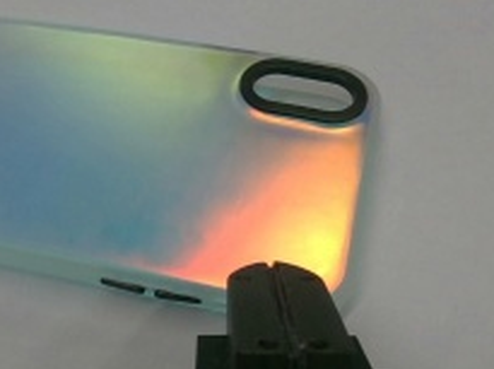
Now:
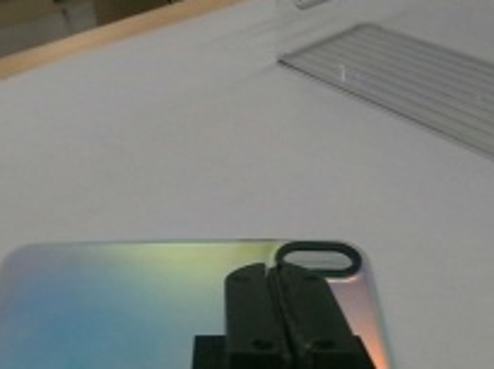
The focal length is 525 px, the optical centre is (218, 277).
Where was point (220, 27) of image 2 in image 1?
out of view
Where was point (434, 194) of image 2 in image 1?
out of view
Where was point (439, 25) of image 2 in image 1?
out of view
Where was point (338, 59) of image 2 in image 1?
out of view
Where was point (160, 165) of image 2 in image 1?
out of view
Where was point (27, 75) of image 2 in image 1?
out of view
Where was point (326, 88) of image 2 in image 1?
out of view
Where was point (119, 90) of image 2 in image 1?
out of view
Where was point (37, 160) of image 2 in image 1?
out of view
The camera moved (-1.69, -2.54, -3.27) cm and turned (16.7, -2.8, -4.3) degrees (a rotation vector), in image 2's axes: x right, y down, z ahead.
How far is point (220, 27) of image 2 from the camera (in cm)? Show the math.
Same point in image 1: out of view, so can't triangulate
Depth ≈ 40.7 cm
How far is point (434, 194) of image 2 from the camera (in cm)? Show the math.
Same point in image 1: out of view, so can't triangulate
Depth ≈ 24.2 cm
